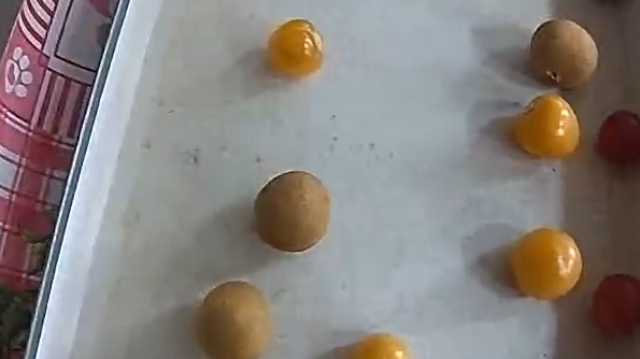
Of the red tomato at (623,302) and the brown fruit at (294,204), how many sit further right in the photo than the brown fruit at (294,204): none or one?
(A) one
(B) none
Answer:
A
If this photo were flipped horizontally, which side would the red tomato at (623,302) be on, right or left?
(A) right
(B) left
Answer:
B
